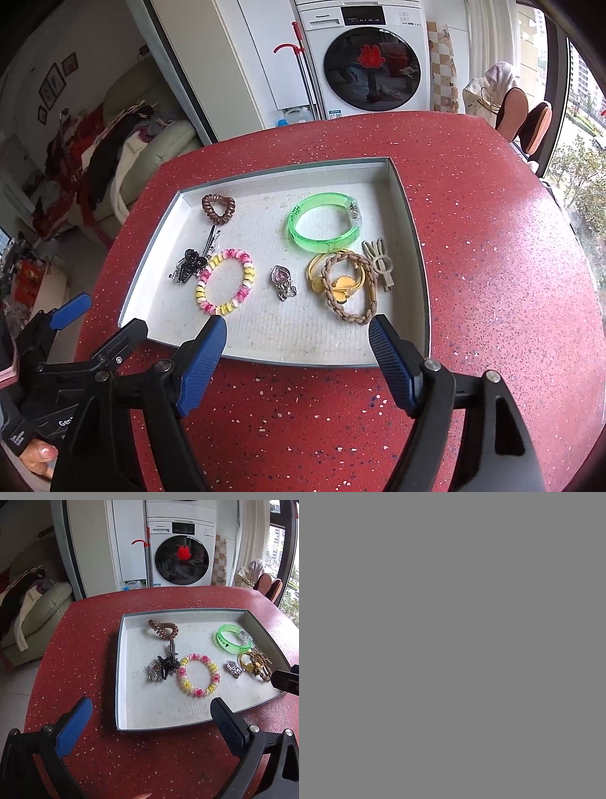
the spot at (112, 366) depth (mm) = 99
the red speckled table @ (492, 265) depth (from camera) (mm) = 167
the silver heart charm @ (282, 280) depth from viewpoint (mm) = 206
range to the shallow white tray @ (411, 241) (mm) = 176
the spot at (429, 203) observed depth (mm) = 225
